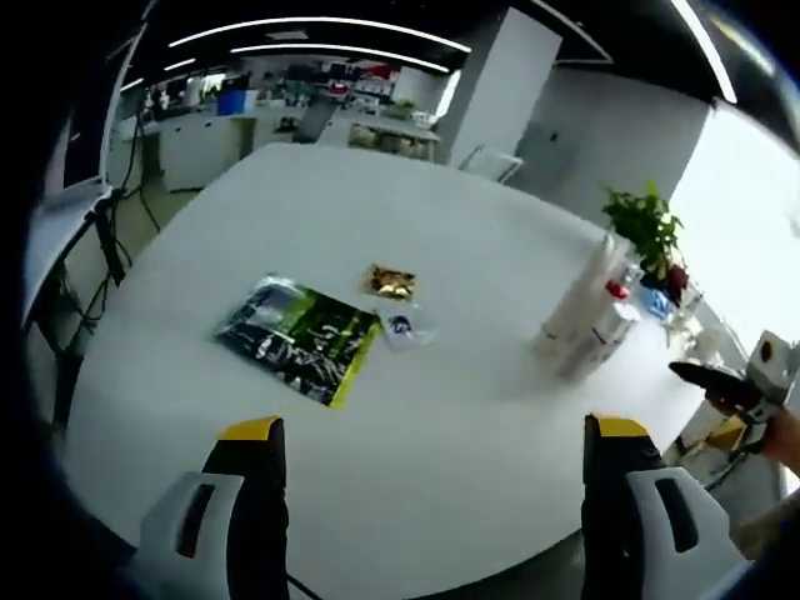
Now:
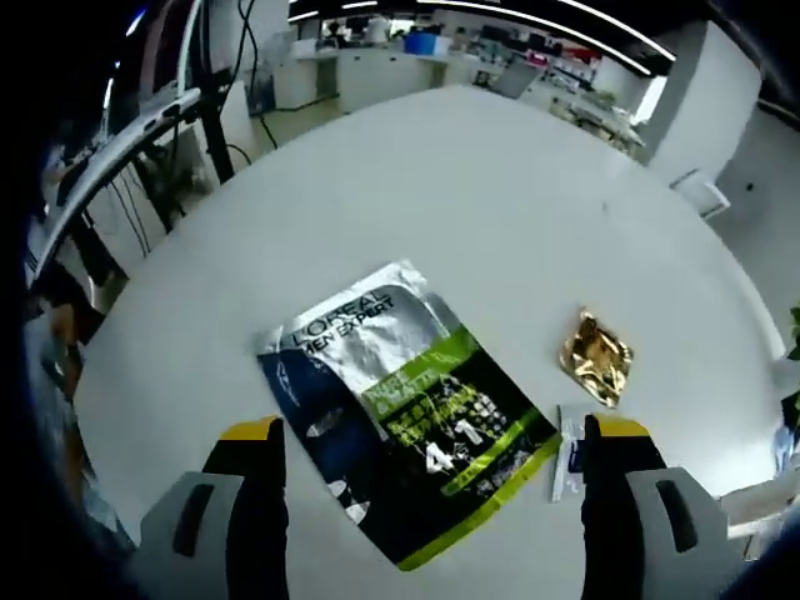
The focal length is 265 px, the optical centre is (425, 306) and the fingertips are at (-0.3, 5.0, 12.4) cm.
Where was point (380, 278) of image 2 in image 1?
[261, 283]
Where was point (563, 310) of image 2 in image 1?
[363, 266]
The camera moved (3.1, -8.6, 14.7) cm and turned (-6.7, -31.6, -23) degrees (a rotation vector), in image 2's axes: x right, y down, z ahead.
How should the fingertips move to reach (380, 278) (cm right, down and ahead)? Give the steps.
Same point in image 1: (261, 283)
Lens distortion: too large to triangulate
Depth by eye ≈ 17.6 cm
Right of the camera = (x - centre x) * depth / focal length = (380 - 425) * 17.6 / 265 = -3.0 cm
Down from the camera = (y - centre y) * depth / focal length = (278 - 306) * 17.6 / 265 = -1.9 cm
From the fingertips = (right, down, depth) - fingertips = (-3.0, -1.9, 17.6) - (-0.3, 5.0, 12.4) = (-2.7, -6.9, 5.2) cm
Between the fingers? no
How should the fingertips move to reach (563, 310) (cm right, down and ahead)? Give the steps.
Same point in image 1: (363, 266)
Lens distortion: small
Without the rotation = (363, 266) rotated by (6.7, 31.6, 23) degrees = (539, 239)
Disparity in y = 239 - 310 = -71 px
Pixels from centre = 239 - 306 = -67 px
Depth = (focal length * move down - pixels from centre * move ahead) / disparity = (265 * (-8.6) - (-67) * 14.7) / (-71) = (-2279 - (-984.9)) / (-71) = -1294.1 / (-71) = 18.2 cm
Right of the camera ≈ 10.4 cm
Down from the camera ≈ 0.3 cm
From the fingertips = (right, down, depth) - fingertips = (10.4, 0.3, 18.2) - (-0.3, 5.0, 12.4) = (10.7, -4.7, 5.8) cm
Between the fingers? no
